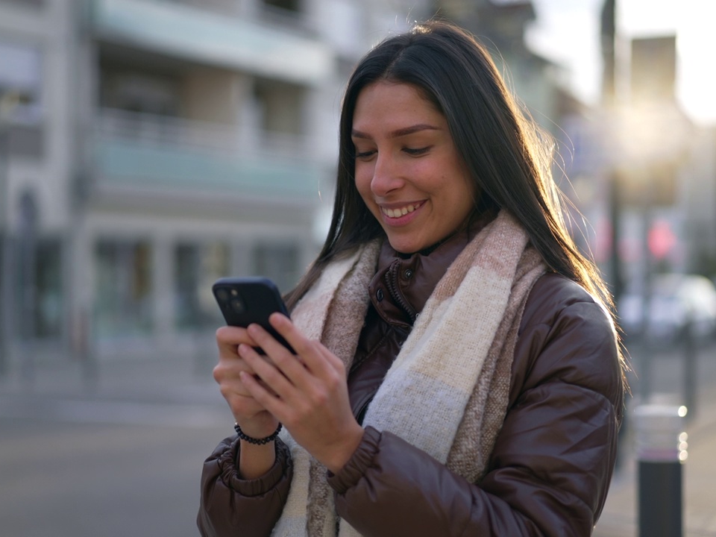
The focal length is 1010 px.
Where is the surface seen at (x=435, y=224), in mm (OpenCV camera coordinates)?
(153, -87, 2014)

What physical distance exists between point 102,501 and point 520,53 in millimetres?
39395

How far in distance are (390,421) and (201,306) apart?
84.5ft

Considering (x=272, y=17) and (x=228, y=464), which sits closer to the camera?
(x=228, y=464)

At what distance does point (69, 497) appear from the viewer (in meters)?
7.88

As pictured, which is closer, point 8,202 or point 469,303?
point 469,303

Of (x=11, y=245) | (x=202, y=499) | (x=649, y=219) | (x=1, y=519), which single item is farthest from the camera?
(x=11, y=245)

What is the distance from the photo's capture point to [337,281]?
2.18 metres

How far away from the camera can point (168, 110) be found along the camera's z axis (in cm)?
2728

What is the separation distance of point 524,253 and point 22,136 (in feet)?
71.5

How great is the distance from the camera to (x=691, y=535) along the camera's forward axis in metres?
6.17

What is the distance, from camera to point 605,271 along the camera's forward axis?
30396 millimetres

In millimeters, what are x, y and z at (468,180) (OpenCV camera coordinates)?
(216, -173, 1982)

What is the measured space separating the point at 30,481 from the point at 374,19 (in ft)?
88.7

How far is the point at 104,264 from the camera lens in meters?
24.3

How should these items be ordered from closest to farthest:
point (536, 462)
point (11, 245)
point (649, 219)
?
point (536, 462), point (649, 219), point (11, 245)

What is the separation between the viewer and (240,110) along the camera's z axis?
27777 mm

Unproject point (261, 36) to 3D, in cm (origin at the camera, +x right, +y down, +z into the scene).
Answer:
(-267, -641, 2795)

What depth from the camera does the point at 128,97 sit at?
2589 cm

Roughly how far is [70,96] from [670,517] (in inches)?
832

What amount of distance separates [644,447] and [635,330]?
22517mm

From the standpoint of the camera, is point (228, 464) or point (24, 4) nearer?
point (228, 464)

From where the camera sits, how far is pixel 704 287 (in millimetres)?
29739
